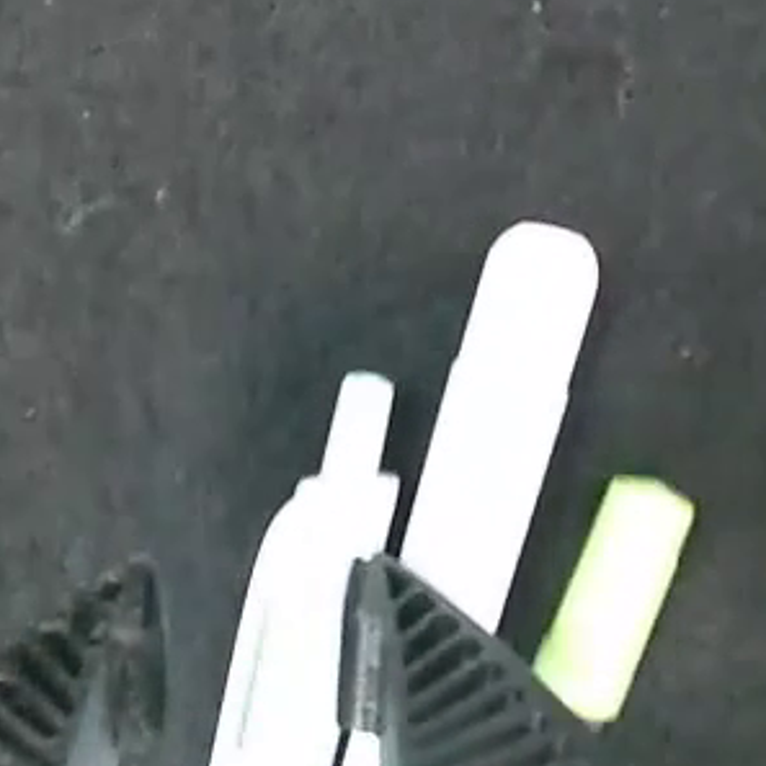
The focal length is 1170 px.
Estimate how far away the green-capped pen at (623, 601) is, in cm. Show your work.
True size ≈ 1.0 cm
Endpoints: (570, 579), (658, 616)
Size in the image = sqrt((658 - 570)^2 + (616 - 579)^2) = 95 px
Depth = focal length * true size / size in the image = 1170 * 1.0 / 95 = 12.3 cm
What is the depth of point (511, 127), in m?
0.12
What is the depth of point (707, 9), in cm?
11.7
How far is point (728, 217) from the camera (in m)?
0.12
